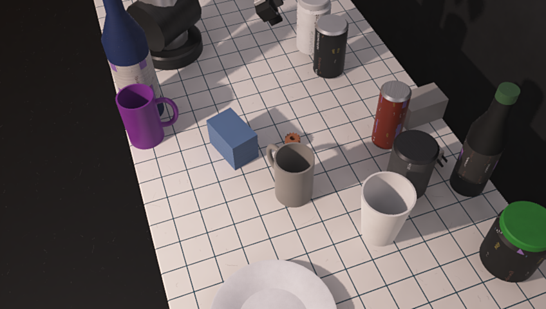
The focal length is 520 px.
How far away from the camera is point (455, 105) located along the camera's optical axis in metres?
1.473

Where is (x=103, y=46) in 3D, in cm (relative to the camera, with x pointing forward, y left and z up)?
(90.6, 29.2, 18.7)

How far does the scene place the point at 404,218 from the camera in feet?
2.582

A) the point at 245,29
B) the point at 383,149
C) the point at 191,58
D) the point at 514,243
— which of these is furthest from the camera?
the point at 245,29

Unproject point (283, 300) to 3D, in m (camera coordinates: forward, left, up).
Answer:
(0.800, -0.016, -0.223)

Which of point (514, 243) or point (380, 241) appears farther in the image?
point (380, 241)

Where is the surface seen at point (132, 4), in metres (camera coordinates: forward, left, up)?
(1.055, 0.283, 0.301)

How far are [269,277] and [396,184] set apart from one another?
0.811 feet

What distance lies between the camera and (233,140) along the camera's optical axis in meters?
0.928

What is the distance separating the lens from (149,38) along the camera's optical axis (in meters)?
1.091

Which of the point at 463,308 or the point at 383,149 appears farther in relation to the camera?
the point at 383,149

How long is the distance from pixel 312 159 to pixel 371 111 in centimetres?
24.6

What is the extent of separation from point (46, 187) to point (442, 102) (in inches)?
60.45

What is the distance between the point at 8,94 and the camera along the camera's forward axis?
7.489ft

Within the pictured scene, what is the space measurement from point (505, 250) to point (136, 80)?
675 mm

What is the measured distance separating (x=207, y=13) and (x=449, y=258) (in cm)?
79.3

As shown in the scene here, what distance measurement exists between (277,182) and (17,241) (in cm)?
132.6

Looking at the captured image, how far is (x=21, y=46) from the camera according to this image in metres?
2.484

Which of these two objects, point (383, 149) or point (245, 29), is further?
point (245, 29)

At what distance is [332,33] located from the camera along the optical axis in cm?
101.6

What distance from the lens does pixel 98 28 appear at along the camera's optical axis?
2558 millimetres

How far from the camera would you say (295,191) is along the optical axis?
0.872 meters

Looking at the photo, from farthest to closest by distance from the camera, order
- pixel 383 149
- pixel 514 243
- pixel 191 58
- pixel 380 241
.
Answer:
pixel 191 58
pixel 383 149
pixel 380 241
pixel 514 243
